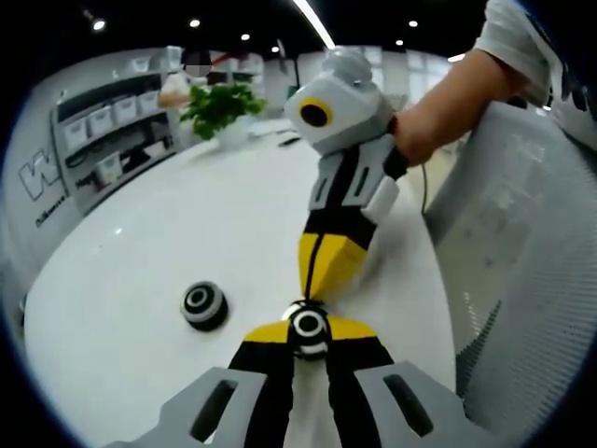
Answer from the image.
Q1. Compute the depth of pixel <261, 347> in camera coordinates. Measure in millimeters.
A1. The camera is 76 millimeters from pixel <261, 347>.

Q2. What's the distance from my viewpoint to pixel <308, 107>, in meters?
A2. It's about 0.130 meters away.

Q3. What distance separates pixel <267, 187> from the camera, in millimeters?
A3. The camera is 353 millimeters from pixel <267, 187>.

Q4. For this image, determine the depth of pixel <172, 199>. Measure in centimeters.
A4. Looks like 38.7 centimeters.

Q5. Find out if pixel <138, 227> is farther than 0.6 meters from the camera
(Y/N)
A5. N

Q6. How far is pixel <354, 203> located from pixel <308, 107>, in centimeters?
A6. That's roughly 8.0 centimeters.

